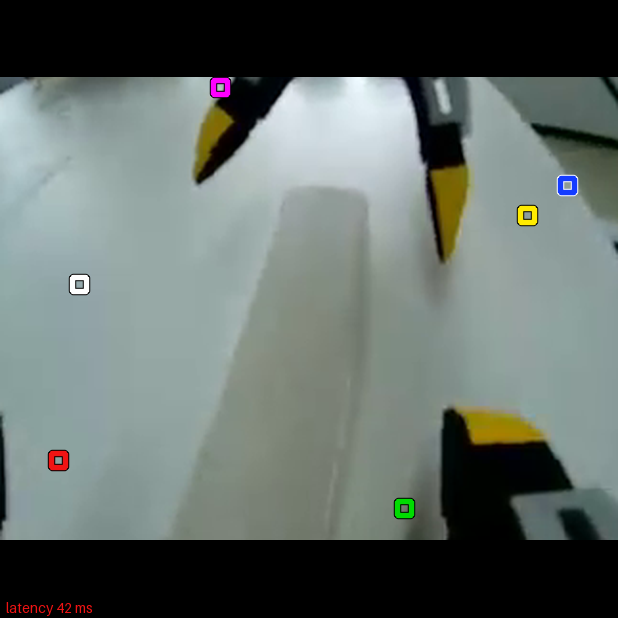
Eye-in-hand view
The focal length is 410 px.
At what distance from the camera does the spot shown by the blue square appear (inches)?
12.7
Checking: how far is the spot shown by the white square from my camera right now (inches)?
9.8
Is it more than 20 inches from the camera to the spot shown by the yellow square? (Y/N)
N
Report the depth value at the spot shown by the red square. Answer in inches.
6.4
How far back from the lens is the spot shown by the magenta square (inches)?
21.1
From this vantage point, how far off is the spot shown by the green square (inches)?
6.1
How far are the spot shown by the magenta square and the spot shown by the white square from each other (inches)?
17.2
